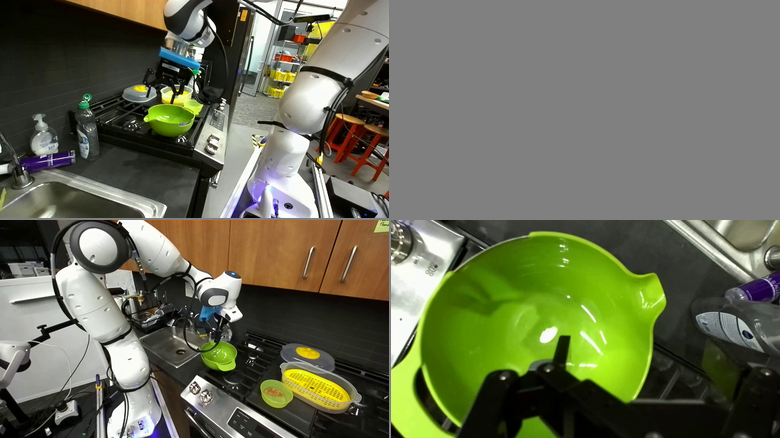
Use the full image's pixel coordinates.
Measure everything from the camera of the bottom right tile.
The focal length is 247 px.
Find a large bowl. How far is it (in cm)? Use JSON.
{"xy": [531, 308], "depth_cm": 26.8}
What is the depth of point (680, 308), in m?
0.450
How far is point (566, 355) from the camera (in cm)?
13.0
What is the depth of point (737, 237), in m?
0.456
